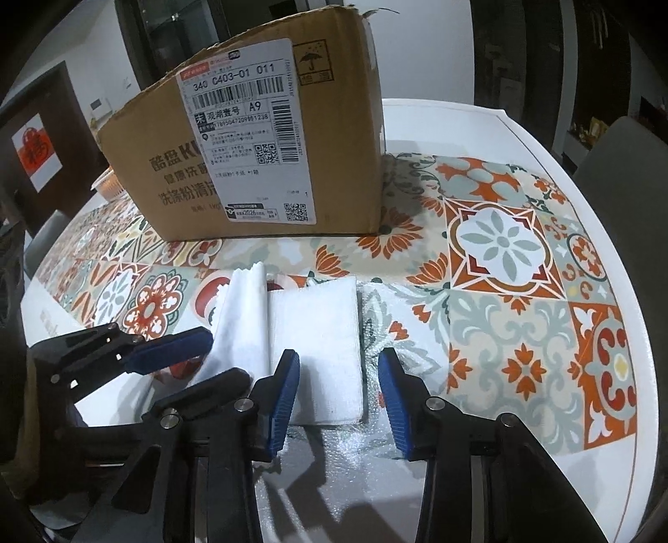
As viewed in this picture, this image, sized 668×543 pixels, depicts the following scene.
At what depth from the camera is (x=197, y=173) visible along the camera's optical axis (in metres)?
0.150

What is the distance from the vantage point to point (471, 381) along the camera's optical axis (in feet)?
0.364

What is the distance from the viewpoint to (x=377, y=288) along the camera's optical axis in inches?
6.09

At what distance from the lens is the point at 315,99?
10.4 cm

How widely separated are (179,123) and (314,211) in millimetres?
113

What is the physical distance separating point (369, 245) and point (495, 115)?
1.478 ft

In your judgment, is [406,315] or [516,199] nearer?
[406,315]

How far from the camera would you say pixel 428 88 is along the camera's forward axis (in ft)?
3.028

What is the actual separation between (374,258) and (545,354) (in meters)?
0.126

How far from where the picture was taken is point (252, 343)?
136 mm

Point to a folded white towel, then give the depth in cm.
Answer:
[322, 343], 13.2 cm

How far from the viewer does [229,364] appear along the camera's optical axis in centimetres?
13.3

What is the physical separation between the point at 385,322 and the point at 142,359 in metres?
0.139

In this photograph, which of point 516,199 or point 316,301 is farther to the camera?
point 516,199

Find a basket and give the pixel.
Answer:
(110, 186)

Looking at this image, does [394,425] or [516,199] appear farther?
[516,199]

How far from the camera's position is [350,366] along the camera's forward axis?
0.120 metres

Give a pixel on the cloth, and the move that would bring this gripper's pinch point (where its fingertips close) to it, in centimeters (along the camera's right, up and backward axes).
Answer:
[240,330], offset (-5.8, 1.1, -1.3)

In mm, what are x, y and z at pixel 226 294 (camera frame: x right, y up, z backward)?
(-73, -4, -160)

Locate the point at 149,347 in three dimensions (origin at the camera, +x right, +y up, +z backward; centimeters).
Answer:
(-10.3, -3.3, -11.0)
